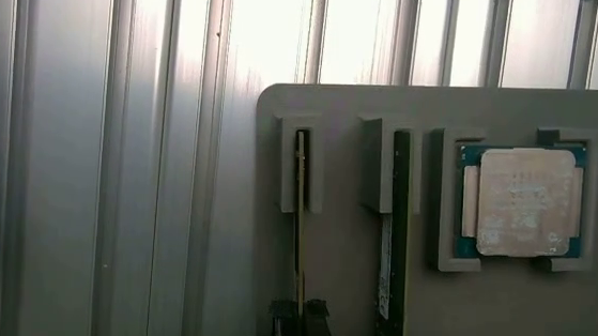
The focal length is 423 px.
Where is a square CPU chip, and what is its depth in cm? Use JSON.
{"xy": [524, 201], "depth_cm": 16.5}
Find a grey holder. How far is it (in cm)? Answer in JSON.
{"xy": [356, 104], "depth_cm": 17.6}
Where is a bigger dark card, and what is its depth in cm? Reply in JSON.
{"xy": [399, 233], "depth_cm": 15.5}
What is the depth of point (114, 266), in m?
0.18
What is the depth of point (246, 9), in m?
0.18
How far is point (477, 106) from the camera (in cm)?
17.7
